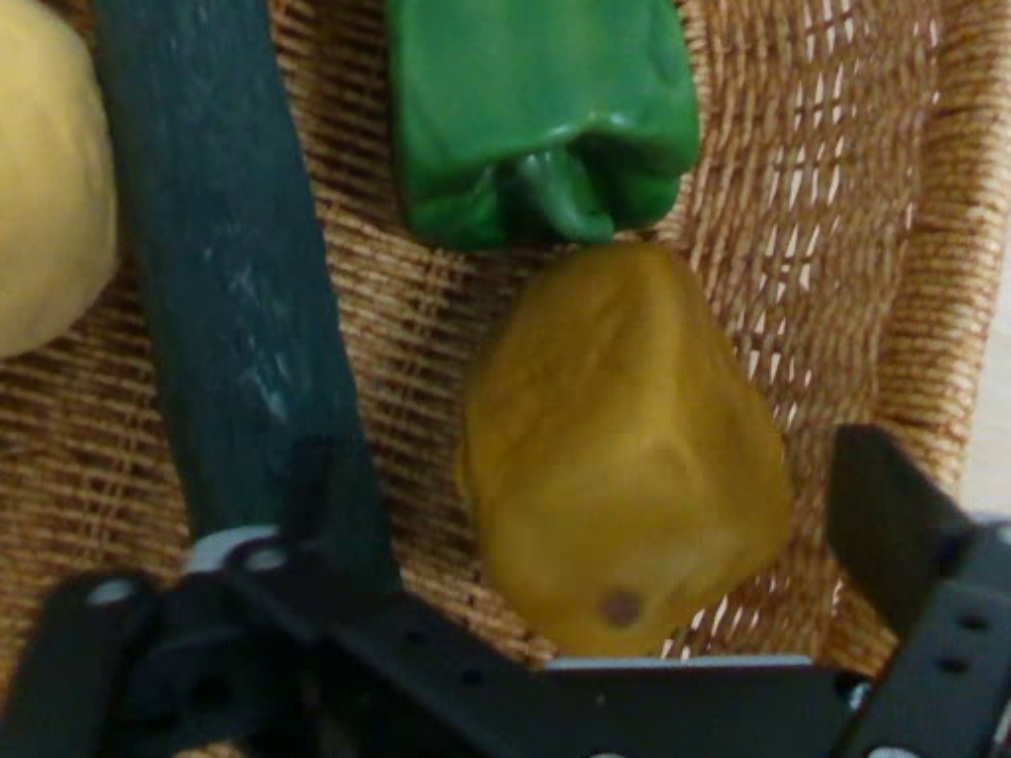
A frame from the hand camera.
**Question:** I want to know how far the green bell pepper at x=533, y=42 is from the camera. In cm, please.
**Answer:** 24 centimetres

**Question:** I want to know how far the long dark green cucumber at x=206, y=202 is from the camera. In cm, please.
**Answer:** 23 centimetres

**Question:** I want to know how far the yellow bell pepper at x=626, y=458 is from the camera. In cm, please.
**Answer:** 21 centimetres

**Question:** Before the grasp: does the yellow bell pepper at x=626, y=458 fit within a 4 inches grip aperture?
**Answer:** yes

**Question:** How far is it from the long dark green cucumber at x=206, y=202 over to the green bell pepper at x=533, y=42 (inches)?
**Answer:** 3 inches

